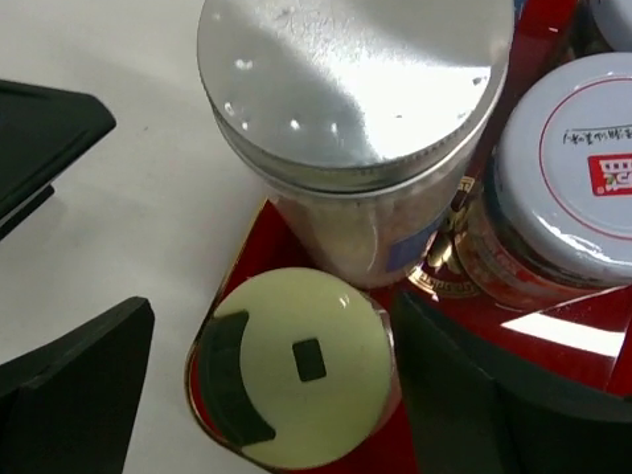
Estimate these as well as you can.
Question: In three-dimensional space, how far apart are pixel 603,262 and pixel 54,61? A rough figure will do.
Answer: ~28 cm

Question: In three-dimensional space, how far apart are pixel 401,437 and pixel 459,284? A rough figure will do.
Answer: ~7 cm

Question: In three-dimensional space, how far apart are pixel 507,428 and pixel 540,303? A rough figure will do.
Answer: ~14 cm

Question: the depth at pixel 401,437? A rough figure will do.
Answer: ~22 cm

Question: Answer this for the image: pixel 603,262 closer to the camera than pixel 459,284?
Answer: yep

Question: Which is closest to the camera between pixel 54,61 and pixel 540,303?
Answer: pixel 540,303

